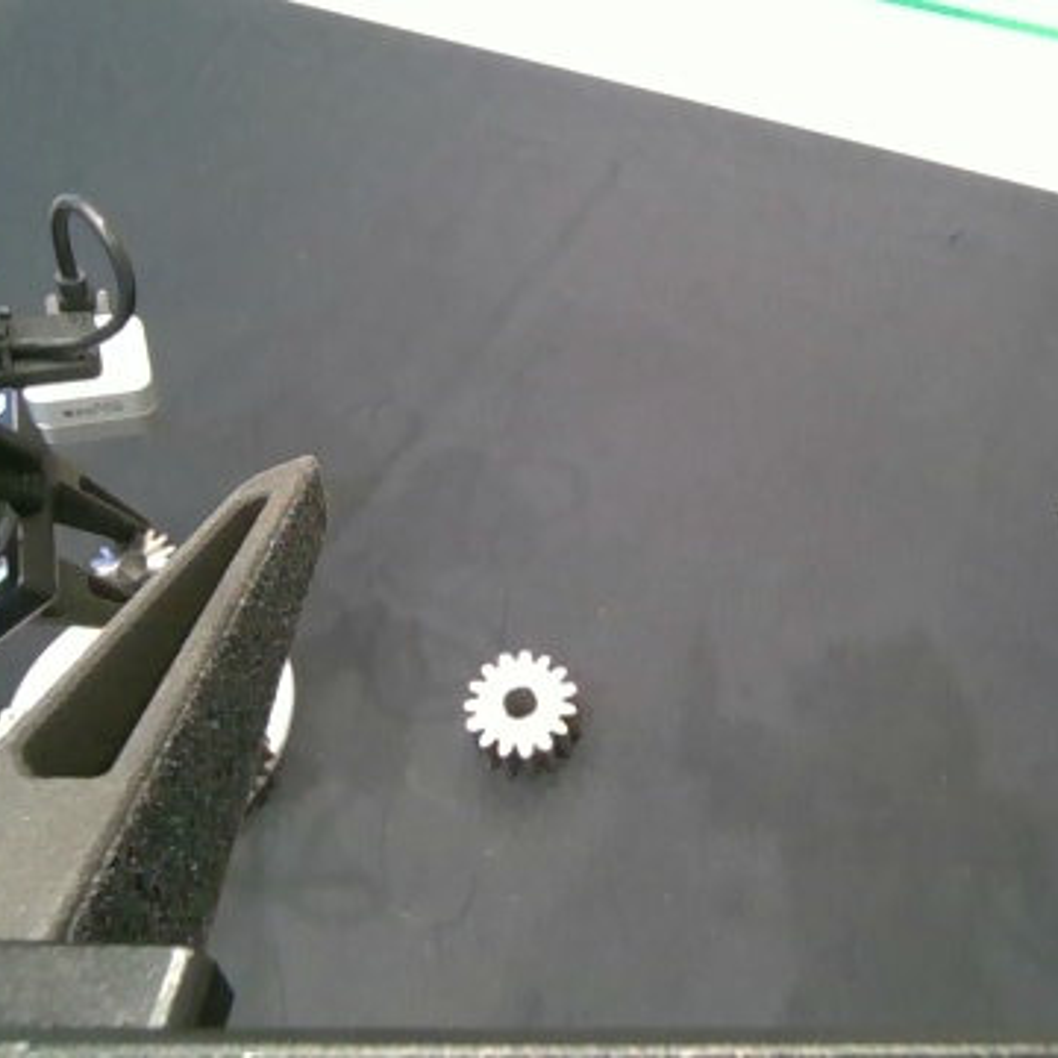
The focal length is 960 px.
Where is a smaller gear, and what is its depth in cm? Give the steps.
Location: (524, 715)
Edges: (492, 665), (557, 762)
Span in the image = √((557 - 492)² + (762 - 665)²) = 117 px
Real span ≈ 5.5 cm
Depth = focal length · real span / span in the image = 960 · 5.5 / 117 = 45.1 cm
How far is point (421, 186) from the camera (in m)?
0.674
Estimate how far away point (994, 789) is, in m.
0.434
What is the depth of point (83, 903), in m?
0.068
